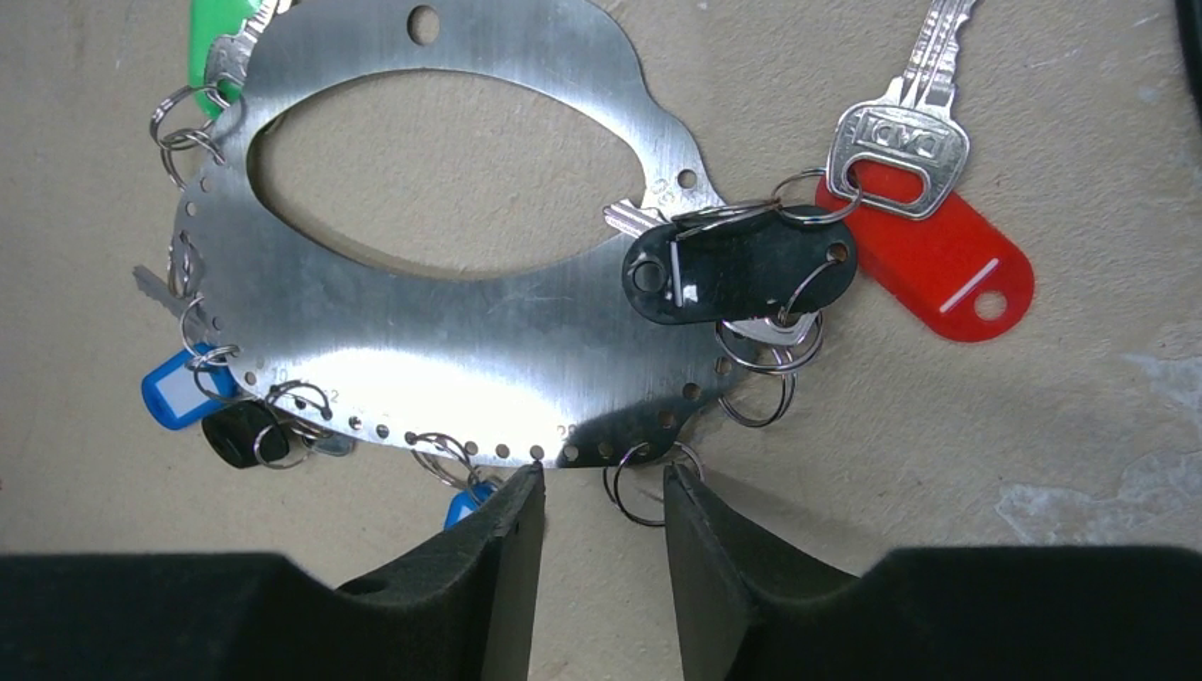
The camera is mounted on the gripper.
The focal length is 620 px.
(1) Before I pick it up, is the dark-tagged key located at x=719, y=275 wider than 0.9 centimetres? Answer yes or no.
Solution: Yes
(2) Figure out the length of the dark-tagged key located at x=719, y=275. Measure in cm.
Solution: ~4.9 centimetres
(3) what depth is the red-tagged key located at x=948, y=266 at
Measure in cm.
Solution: ~12.4 centimetres
